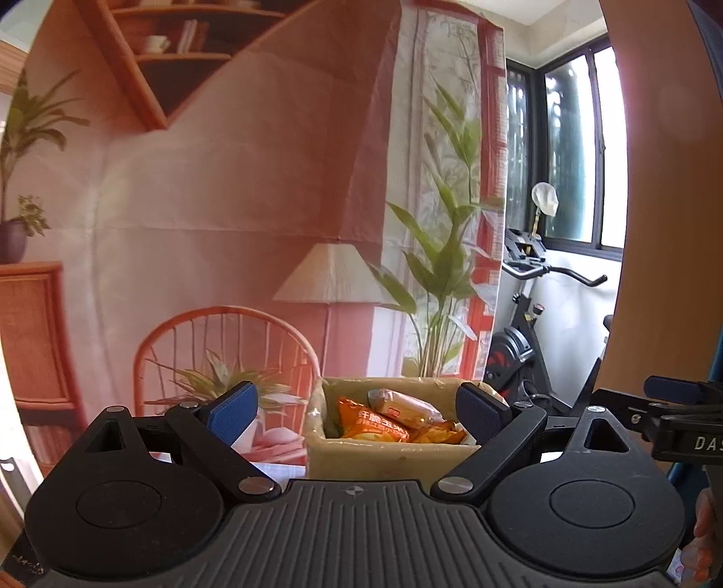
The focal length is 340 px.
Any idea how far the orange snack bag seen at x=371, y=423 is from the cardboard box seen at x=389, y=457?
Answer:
8 centimeters
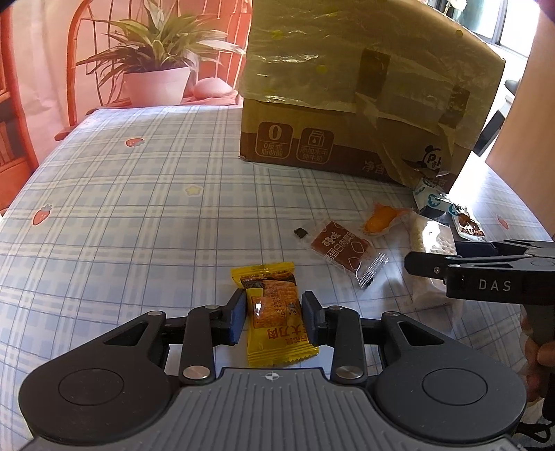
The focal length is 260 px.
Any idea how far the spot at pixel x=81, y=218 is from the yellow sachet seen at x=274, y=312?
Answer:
20 centimeters
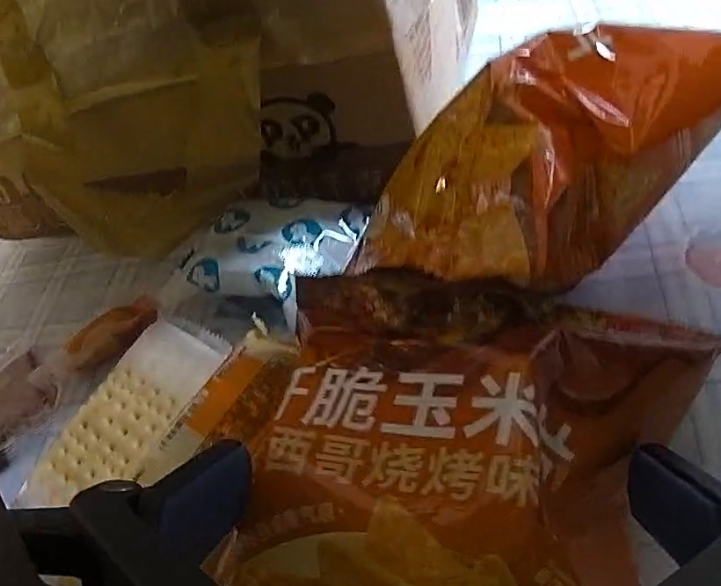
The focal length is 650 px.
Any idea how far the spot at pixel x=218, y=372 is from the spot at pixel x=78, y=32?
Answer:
16 centimeters
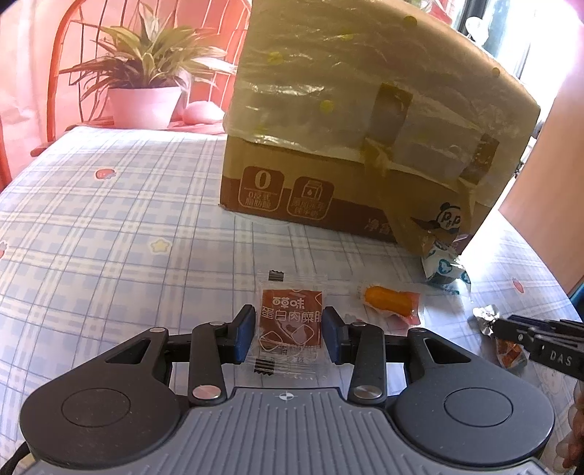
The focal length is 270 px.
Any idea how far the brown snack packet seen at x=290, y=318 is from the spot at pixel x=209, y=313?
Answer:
6 centimeters
